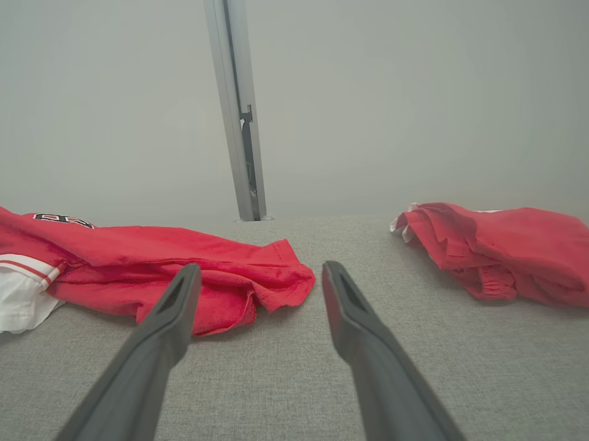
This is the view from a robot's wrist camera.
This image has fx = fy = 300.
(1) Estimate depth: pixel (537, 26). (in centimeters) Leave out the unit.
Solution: 60
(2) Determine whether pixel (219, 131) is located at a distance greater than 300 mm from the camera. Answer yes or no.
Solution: yes
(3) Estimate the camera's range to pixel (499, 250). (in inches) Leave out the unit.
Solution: 9
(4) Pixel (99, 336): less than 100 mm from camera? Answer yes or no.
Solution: no
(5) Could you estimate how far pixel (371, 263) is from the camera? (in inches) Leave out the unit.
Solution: 13
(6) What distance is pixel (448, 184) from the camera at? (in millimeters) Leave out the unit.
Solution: 732
